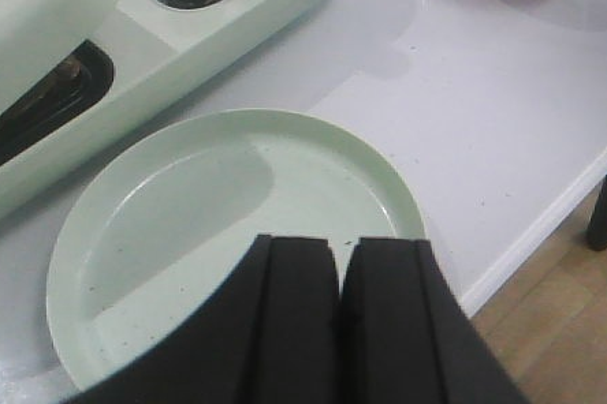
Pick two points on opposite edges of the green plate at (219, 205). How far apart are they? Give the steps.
Actual size ≈ 17.9 cm
Opposite edges: (47, 290), (377, 152)
Size in the image = √((377 − 47)² + (290 − 152)²) = 358 px
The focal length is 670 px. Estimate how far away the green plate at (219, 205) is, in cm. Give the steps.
Depth = focal length × actual size ÷ size in the image = 670 × 17.9 ÷ 358 = 33.5 cm
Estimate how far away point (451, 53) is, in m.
0.451
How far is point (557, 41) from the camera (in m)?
0.460
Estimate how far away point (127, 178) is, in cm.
36.6
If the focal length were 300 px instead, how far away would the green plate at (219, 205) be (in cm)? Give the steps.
Depth = focal length × actual size ÷ size in the image = 300 × 17.9 ÷ 358 = 15.0 cm
